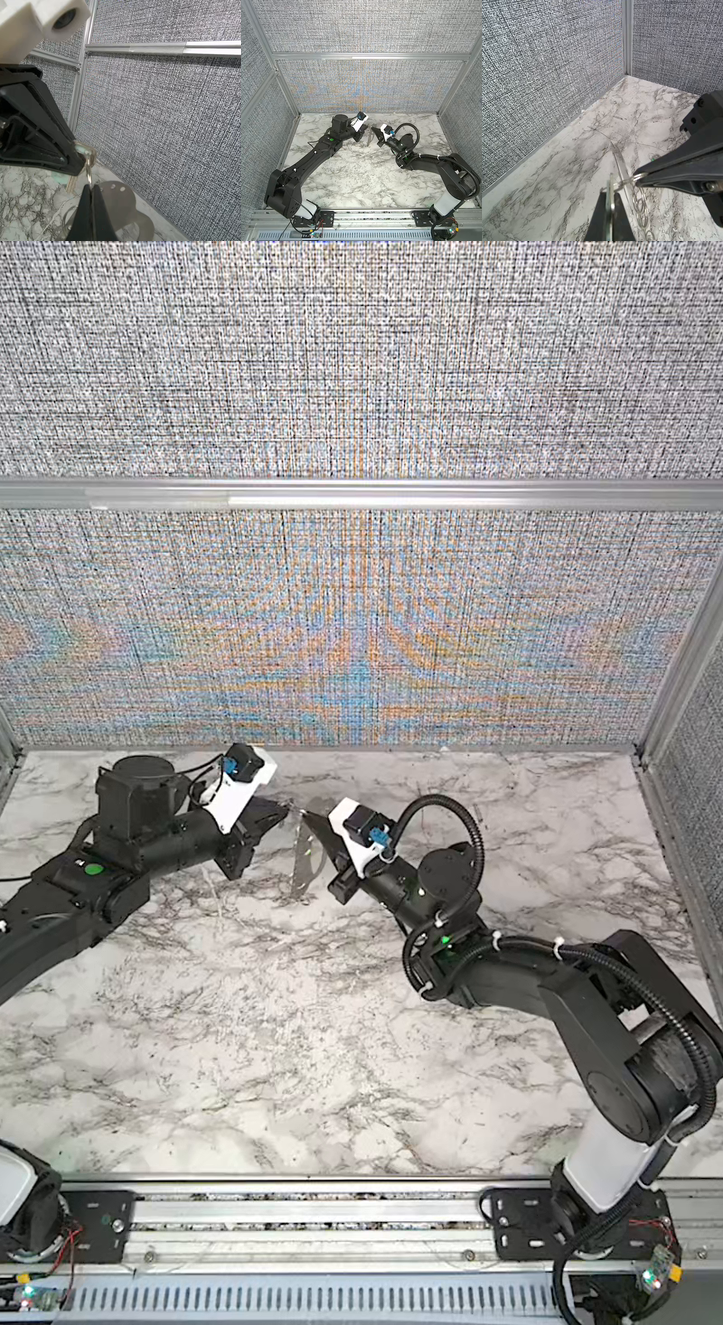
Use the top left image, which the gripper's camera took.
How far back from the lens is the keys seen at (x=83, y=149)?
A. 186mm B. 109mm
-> B.
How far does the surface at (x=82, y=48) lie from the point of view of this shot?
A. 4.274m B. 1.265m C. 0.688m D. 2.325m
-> C.
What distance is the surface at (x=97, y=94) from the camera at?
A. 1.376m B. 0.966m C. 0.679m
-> C.
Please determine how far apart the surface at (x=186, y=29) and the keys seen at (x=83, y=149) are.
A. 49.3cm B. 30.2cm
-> A.
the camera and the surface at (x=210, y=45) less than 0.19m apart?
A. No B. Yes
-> A.
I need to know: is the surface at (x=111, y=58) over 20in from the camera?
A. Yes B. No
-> A.
